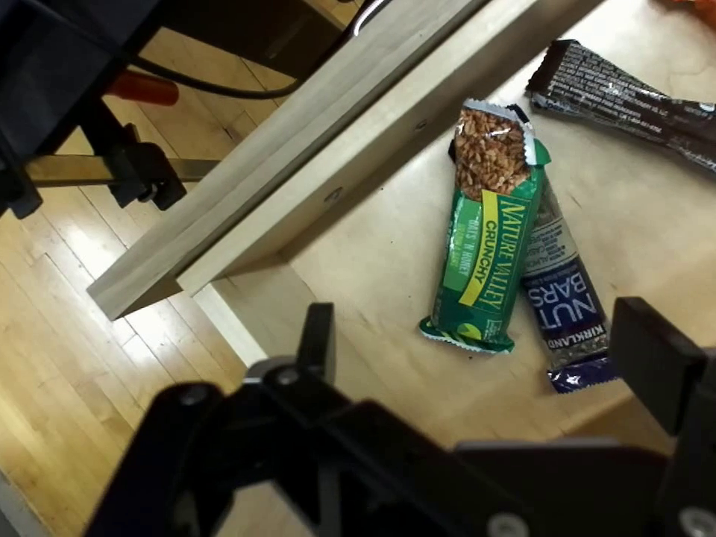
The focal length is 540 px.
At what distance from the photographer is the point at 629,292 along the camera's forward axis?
303mm

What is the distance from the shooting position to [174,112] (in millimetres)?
1113

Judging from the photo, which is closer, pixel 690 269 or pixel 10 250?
pixel 690 269

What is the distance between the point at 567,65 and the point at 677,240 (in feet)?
0.37

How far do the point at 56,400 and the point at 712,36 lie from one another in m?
1.47

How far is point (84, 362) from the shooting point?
1.29m

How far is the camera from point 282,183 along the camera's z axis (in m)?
0.24

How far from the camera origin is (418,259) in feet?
1.08

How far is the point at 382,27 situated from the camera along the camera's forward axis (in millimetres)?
206

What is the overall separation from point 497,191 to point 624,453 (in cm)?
19.5

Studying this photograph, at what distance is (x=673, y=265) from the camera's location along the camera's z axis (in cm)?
29.5

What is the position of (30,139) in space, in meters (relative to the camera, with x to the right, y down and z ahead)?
(-0.167, -0.066, 0.282)

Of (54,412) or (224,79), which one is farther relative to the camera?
(54,412)

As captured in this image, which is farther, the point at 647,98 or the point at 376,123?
the point at 647,98

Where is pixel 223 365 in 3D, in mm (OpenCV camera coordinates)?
(-293, 211, 1199)

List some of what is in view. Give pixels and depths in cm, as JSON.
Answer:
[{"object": "blue nut bar", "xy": [564, 299], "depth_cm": 29.4}, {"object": "brown-wrapped bar", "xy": [665, 124], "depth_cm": 25.6}, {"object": "pulled-out drawer", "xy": [367, 291], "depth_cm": 34.2}, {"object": "green granola bar", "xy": [486, 253], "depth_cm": 28.5}]

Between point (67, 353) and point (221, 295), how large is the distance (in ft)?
3.99

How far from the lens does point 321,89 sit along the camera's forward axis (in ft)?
0.71
